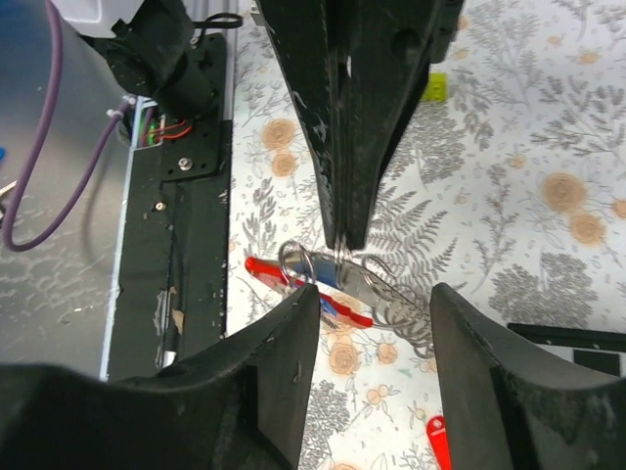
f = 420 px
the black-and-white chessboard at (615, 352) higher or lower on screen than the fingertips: Lower.
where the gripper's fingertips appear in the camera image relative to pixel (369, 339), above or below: Above.
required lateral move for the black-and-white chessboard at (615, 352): Right.
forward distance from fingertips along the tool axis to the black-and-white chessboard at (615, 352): 6.0 cm.
